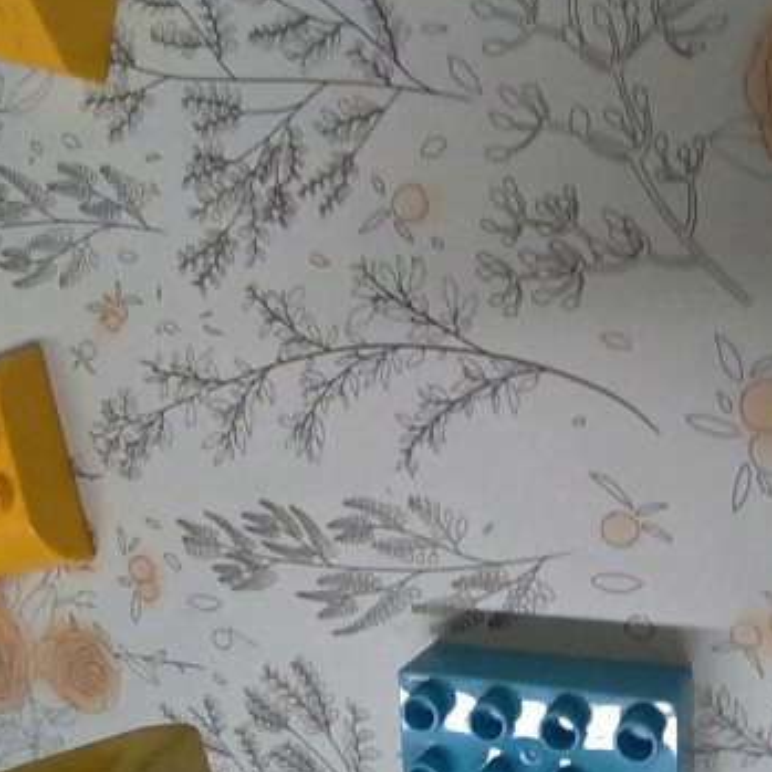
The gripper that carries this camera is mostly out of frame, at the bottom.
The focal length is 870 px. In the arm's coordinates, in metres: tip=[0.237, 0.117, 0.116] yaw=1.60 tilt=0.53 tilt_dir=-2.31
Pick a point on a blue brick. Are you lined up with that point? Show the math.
Blue brick: pixel (545, 737)
Where the gripper would land: (676, 555)
Gap right in the image ≈ -0.023 m
Gap up in the image ≈ -0.035 m
Image right, in the arm's axes = (cos(yaw), sin(yaw)) = (cos(1.60), sin(1.60)) = (-0.029, 1.000)
Image up, in the arm's axes = (-sin(yaw), cos(yaw)) = (-1.000, -0.029)
Move = gap right * image right + gap up * image up = -0.023 * (-0.029, 1.000) + (-0.035) * (-1.000, -0.029) = (0.036, -0.022) m
Goal = tip + move = (0.237, 0.117) + (0.036, -0.022) = (0.273, 0.095) m
Distance to move = sqrt(0.036^2 + (-0.022)^2) = 0.042 m
Lined up (within 0.02 m)? 0.042 >= 0.02, so no
